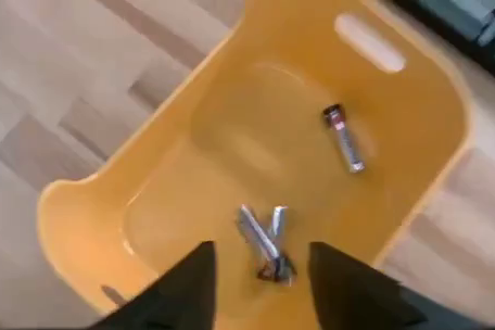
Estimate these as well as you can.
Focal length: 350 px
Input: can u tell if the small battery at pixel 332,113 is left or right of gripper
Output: right
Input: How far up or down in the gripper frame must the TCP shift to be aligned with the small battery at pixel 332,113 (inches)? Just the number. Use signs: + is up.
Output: 0.9
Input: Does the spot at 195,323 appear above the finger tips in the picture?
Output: no
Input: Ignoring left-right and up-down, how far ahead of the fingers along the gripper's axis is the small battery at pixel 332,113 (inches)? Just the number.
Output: 6.0
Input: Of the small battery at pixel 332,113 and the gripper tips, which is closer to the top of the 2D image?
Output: the small battery at pixel 332,113
